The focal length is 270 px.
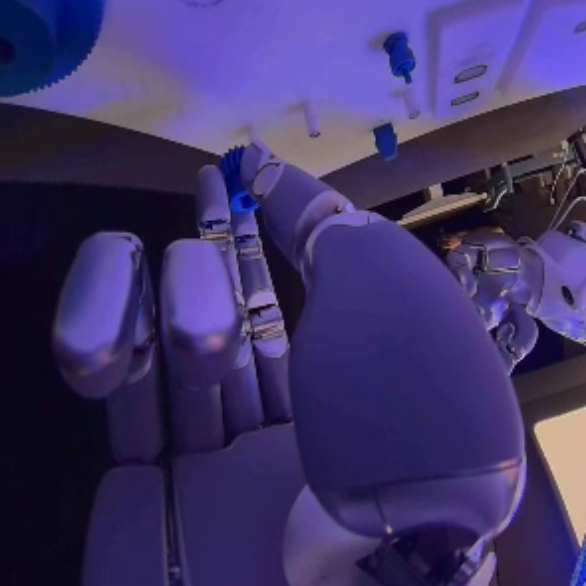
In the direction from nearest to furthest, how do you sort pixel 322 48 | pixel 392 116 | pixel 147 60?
pixel 147 60
pixel 322 48
pixel 392 116

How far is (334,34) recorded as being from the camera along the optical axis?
0.11 metres

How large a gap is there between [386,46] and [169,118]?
13.0cm

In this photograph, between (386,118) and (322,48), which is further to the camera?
(386,118)

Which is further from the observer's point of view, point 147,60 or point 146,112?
point 146,112

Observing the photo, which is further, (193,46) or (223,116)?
(223,116)

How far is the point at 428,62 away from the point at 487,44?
0.134 feet

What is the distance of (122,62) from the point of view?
86 mm

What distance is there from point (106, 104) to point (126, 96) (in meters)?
0.01

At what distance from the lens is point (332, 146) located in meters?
0.24

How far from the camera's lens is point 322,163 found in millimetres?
284

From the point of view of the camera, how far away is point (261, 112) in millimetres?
161

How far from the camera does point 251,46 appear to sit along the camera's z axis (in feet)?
0.34

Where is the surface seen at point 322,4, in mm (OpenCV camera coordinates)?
(12, -99, 88)

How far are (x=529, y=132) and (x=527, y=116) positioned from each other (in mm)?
93

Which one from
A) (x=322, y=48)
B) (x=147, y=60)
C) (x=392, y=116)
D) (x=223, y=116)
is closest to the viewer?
(x=147, y=60)

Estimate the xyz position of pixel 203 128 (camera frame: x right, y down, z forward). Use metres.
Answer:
(-0.061, -0.087, 0.160)

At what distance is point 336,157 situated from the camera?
274 millimetres

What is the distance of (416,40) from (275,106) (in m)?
0.09

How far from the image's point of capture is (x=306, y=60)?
0.401 feet

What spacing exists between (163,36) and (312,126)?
103 millimetres

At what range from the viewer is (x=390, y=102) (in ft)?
0.59

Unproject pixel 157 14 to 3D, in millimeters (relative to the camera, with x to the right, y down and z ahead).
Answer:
(-53, -83, 72)
